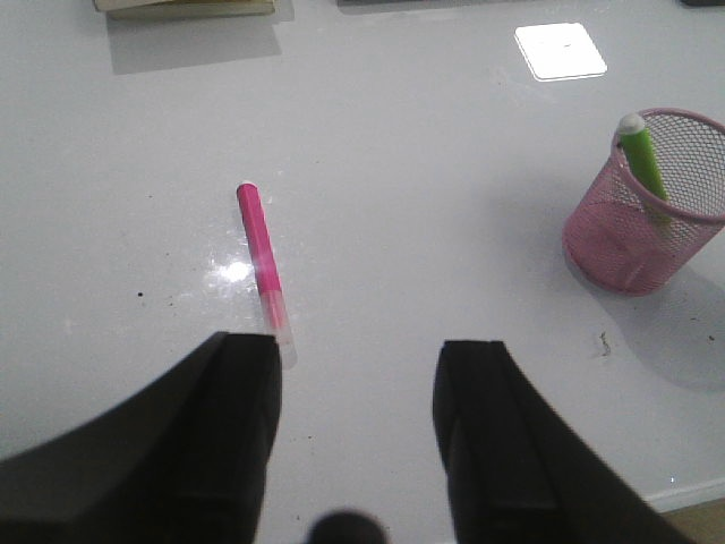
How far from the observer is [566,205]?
43.5cm

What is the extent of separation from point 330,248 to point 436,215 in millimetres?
87

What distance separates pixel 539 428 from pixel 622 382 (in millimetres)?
312

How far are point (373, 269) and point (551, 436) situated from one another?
0.311m

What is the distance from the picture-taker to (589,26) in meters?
0.557

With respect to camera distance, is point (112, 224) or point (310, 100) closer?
point (112, 224)

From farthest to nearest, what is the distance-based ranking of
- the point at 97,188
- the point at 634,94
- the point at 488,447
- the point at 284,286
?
the point at 634,94
the point at 97,188
the point at 284,286
the point at 488,447

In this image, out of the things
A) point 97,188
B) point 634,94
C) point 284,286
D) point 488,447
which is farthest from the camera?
point 634,94

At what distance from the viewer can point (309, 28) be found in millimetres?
534

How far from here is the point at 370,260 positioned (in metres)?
0.400

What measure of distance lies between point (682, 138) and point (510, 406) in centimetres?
34.1

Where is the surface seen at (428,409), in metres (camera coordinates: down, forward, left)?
(0.101, 0.345, -0.040)

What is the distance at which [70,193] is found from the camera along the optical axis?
417 mm

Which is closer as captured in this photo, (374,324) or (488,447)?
(488,447)

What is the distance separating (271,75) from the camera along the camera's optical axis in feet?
1.631

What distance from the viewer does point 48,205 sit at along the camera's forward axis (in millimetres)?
410

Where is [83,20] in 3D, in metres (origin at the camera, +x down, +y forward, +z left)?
(-0.211, 0.523, 0.261)

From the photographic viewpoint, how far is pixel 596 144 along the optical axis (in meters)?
0.472

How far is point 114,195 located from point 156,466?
382mm

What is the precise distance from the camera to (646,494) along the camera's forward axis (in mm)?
326

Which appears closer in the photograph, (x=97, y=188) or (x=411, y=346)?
(x=411, y=346)

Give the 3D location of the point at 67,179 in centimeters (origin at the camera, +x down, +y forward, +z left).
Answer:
(-5.1, 42.4, 22.4)

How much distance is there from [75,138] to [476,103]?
1.097 ft
